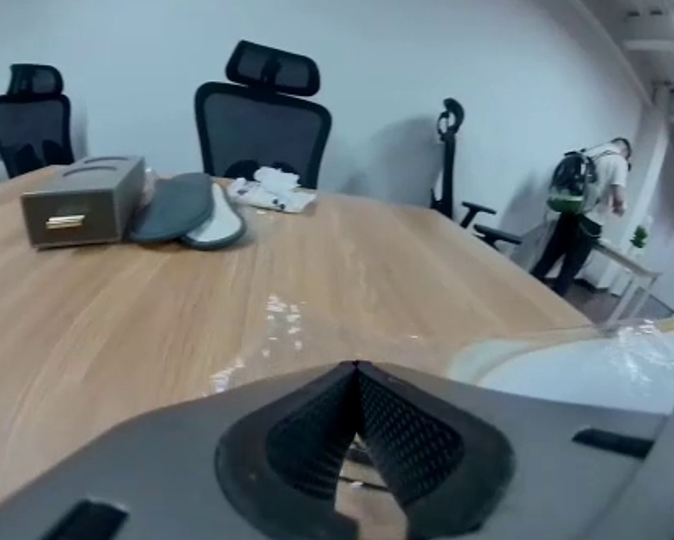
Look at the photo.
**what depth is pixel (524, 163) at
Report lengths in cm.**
I'd say 154.7 centimeters.

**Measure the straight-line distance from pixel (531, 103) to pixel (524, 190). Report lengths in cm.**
They're about 70.6 centimeters apart.

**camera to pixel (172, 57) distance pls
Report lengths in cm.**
I'd estimate 87.9 centimeters.

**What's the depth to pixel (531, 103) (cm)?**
It's 128.8 centimeters away.

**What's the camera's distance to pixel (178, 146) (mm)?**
Maybe 1130 millimeters.

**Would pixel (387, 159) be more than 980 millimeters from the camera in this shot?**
Yes.

